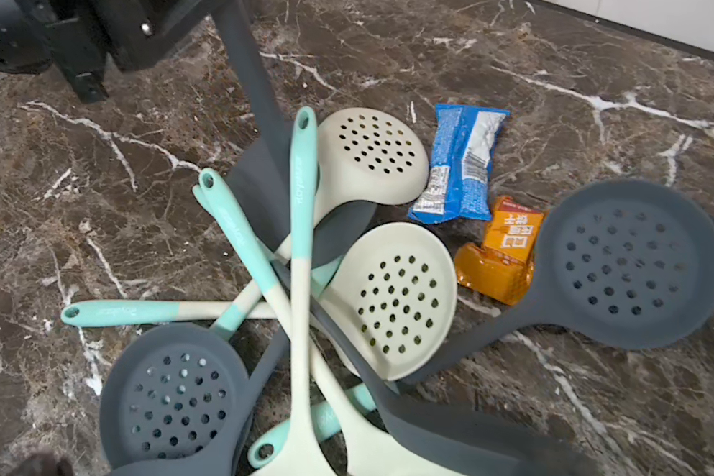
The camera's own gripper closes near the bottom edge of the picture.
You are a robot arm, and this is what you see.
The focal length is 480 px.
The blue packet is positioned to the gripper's right.
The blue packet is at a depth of 40.7 cm.
